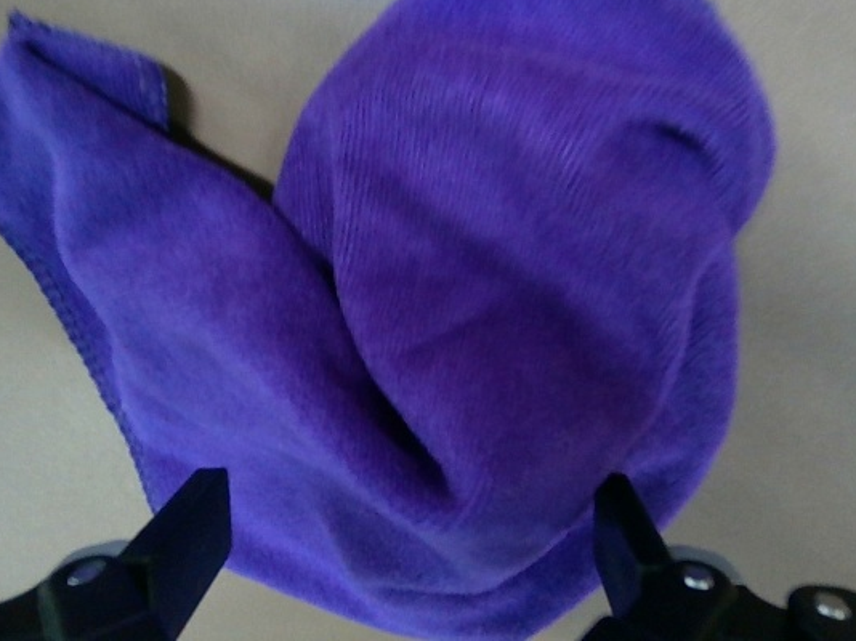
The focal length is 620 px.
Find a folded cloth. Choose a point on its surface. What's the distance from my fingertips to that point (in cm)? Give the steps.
Where the fingertips would meet: at (418, 484), depth ≈ 16.4 cm
Folded cloth: at (456, 337), depth ≈ 12.4 cm
Ahead = object depth − fingertip depth = 12.4 − 16.4 = -4.0 cm
Right of the fingertips ≈ 1.0 cm
Down from the fingertips ≈ -4.4 cm
Distance = √(ahead² + right² + down²) = √((-4.0)² + 1.0² + (-4.4)²) = 6.0 cm
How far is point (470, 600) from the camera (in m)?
0.158
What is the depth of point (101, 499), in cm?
21.0
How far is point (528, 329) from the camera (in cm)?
12.4
